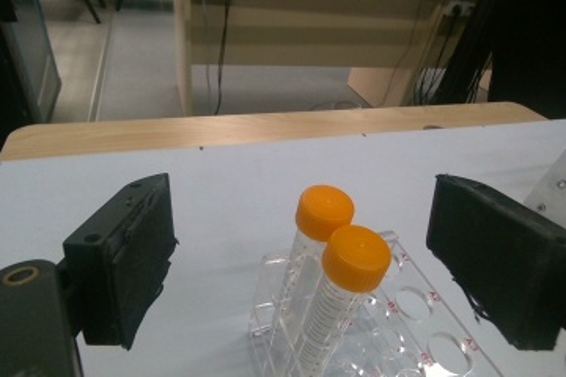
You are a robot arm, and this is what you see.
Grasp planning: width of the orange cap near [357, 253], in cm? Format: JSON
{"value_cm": 2.0}
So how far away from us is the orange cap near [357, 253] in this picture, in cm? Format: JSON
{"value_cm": 10.8}
